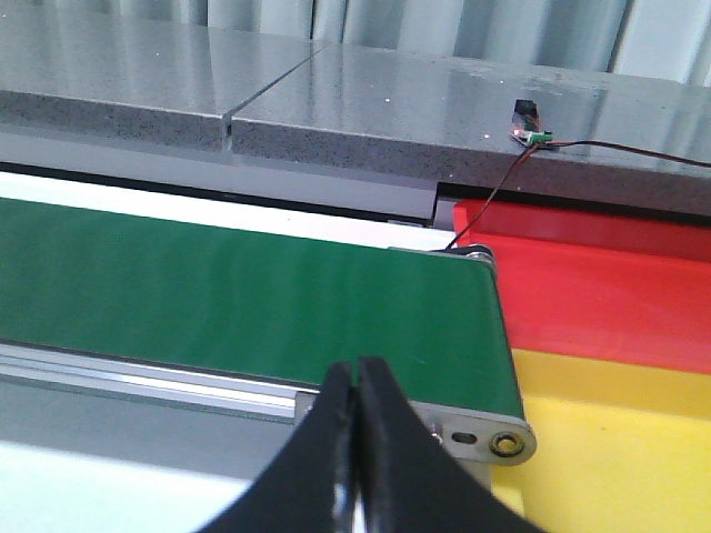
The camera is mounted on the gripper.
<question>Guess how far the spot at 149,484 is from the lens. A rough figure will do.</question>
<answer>288 mm.</answer>
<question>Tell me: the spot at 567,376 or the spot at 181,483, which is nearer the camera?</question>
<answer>The spot at 181,483.</answer>
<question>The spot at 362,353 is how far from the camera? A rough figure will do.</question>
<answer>288 mm.</answer>
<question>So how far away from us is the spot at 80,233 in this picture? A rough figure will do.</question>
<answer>371 mm.</answer>
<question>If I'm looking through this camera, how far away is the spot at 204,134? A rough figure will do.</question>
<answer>563 mm.</answer>
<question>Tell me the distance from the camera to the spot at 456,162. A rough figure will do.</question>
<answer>544 mm.</answer>
